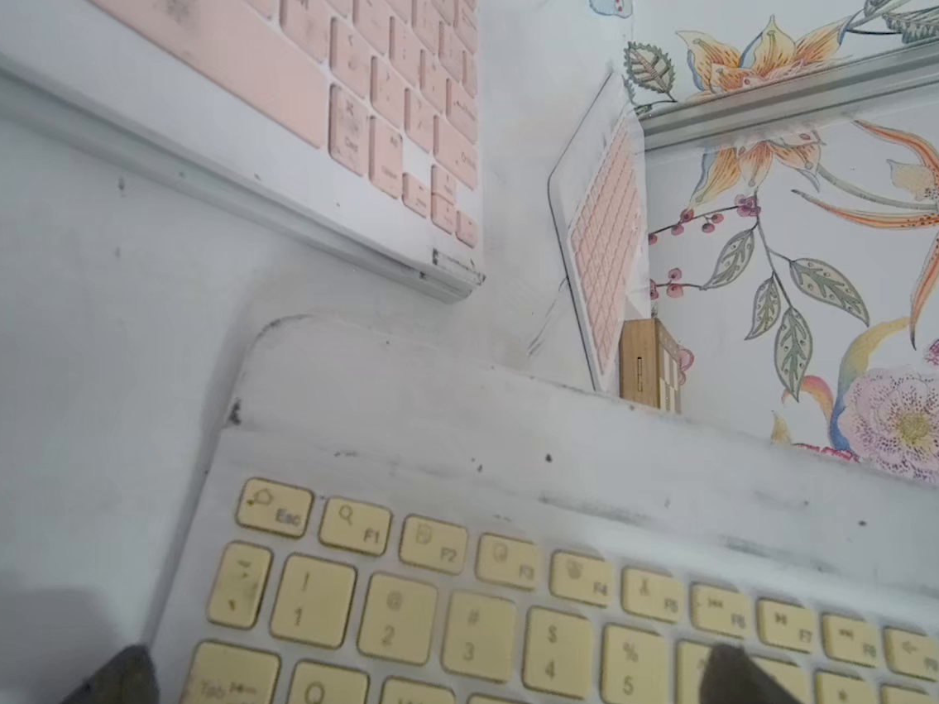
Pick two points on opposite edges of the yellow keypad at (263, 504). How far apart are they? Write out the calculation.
Real span ≈ 1.3 cm
Opposite edges: (240, 499), (308, 515)
Span in the image = √((308 − 240)² + (515 − 499)²) = 70 px
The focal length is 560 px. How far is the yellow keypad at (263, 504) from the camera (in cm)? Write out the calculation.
Depth = focal length × real span ÷ span in the image = 560 × 1.3 ÷ 70 = 10.4 cm
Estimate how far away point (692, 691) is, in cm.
11.1
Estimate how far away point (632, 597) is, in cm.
11.5
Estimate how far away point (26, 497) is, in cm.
8.7
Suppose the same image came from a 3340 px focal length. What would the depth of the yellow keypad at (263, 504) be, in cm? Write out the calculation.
Depth = focal length × real span ÷ span in the image = 3340 × 1.3 ÷ 70 = 62.0 cm
